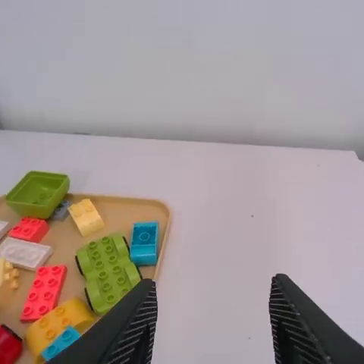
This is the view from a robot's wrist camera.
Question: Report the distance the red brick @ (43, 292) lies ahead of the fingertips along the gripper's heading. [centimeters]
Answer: Roughly 17.3 centimeters.

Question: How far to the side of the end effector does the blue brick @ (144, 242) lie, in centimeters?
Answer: Close to 8.6 centimeters to the left.

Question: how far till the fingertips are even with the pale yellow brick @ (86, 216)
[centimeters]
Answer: That'd be 27.2 centimeters.

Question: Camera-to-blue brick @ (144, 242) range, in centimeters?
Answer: Looks like 36.9 centimeters.

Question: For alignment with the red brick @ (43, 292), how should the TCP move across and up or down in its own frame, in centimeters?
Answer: 19.1 centimeters to the left and 18.2 centimeters down to line up with the red brick @ (43, 292).

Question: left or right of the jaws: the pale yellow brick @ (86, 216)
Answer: left

